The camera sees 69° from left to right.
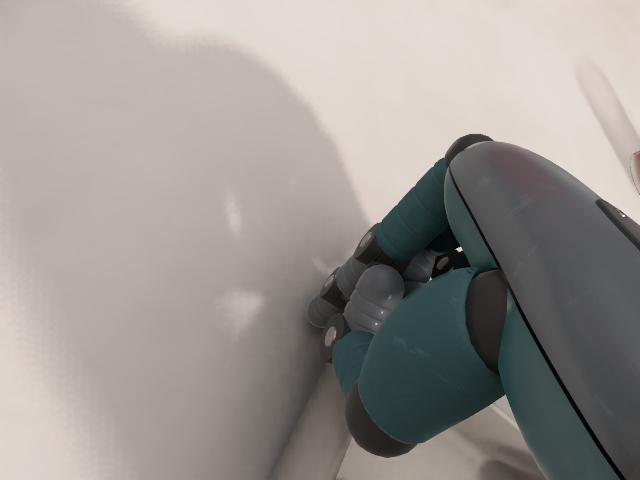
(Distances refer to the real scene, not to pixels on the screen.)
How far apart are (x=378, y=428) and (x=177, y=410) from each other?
77 millimetres

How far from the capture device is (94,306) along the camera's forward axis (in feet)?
0.510

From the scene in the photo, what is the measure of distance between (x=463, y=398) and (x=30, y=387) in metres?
0.125

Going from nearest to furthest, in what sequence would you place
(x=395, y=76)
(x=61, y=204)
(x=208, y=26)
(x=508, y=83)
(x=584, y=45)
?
(x=61, y=204)
(x=208, y=26)
(x=395, y=76)
(x=508, y=83)
(x=584, y=45)

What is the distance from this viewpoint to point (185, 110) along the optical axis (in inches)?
7.80

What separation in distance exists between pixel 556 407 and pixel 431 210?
7.9 cm

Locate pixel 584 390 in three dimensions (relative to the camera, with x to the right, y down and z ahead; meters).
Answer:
(0.040, 0.023, 0.070)

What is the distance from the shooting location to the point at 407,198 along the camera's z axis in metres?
0.150

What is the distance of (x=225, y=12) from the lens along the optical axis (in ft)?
0.748

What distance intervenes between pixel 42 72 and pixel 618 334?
19.5cm

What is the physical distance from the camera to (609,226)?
0.093m

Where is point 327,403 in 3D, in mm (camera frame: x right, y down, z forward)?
(3, 59, 167)

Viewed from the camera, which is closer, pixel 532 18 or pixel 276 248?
pixel 276 248

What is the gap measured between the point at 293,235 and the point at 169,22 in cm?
11.1

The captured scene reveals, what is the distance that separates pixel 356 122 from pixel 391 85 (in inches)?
1.79

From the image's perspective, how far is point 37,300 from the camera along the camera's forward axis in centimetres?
14.8

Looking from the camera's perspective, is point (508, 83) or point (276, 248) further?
point (508, 83)

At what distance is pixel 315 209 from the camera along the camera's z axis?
21.8 centimetres

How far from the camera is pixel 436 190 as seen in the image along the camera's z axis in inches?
5.56

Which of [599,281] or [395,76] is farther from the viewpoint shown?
[395,76]

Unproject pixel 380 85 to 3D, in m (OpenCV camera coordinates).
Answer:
(0.036, -0.091, 0.273)

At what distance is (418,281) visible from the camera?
6.68 inches

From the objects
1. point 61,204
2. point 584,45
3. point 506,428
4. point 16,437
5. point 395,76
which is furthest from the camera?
point 584,45
